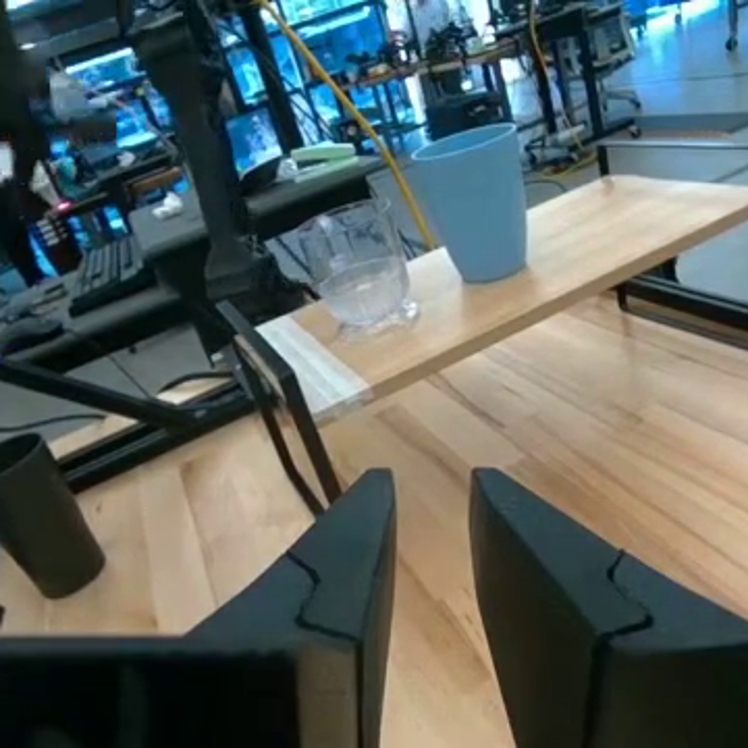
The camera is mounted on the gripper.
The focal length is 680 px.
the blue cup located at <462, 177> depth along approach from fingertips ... 40.3 centimeters
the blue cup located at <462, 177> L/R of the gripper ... right
